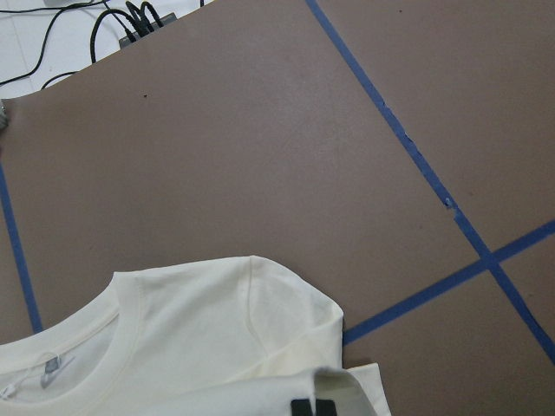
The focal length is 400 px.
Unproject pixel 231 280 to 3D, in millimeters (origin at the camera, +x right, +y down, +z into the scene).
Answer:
(-44, 68, 371)

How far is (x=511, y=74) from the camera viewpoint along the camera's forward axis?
1.282 ft

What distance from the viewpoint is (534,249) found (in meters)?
0.34

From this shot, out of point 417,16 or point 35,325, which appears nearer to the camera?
point 35,325

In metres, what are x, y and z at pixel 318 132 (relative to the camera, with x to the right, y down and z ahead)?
(0.040, -0.075, 0.404)

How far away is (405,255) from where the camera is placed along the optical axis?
1.162 ft

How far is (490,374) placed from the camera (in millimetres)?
315

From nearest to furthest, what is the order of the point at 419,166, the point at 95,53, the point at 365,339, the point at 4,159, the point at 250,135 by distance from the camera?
the point at 365,339
the point at 419,166
the point at 250,135
the point at 4,159
the point at 95,53

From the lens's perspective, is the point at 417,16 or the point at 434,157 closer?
the point at 434,157

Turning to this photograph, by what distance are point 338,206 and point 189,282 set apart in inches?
6.18

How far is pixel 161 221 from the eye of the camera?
401 millimetres

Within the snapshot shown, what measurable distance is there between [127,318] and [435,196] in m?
0.31

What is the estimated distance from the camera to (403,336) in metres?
0.33

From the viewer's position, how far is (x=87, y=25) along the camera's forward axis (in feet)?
2.10

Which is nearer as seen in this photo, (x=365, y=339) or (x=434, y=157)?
(x=365, y=339)

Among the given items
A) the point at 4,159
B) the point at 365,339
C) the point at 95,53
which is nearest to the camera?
the point at 365,339

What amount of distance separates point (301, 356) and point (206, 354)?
0.08 meters

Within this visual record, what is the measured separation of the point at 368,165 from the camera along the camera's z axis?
385mm

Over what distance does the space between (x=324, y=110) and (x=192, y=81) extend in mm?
154

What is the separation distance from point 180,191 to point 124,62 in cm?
18.4

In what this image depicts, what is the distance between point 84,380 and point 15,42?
57.8 centimetres

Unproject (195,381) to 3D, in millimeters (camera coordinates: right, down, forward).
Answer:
(-72, 152, 347)

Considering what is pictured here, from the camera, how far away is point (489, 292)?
1.096ft
